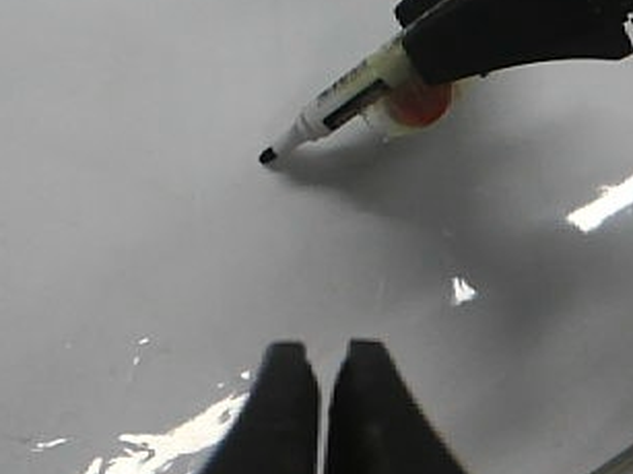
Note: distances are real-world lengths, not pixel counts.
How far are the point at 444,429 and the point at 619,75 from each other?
0.629ft

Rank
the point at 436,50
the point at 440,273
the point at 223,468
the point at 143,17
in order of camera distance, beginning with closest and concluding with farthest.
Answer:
the point at 223,468 → the point at 436,50 → the point at 143,17 → the point at 440,273

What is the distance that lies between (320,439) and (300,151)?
0.724 feet

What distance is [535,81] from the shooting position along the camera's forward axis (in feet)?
1.47

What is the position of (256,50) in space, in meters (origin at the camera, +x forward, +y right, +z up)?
(0.392, -0.023, 0.073)

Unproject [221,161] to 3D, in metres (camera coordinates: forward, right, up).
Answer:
(0.376, -0.035, 0.028)

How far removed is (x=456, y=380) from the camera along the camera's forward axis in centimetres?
39.8

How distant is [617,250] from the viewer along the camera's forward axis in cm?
44.6

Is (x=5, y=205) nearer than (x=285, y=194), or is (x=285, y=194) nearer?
(x=5, y=205)

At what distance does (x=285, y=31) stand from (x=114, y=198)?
10.0 centimetres

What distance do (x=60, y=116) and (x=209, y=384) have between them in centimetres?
10.6

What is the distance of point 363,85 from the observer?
13.90 inches

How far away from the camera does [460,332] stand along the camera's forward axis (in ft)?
1.32

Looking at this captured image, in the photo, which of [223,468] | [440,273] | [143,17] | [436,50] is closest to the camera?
[223,468]

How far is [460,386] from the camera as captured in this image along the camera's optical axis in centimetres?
39.8

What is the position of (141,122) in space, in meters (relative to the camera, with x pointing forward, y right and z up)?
(0.366, -0.063, 0.041)

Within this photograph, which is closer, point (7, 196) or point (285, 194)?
point (7, 196)

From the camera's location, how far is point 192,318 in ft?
1.18

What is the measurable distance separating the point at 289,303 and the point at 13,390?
10.0cm

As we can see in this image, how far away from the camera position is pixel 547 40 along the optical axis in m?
0.32

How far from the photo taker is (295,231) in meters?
0.38

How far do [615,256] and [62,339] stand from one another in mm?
239

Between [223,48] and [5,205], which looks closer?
[5,205]
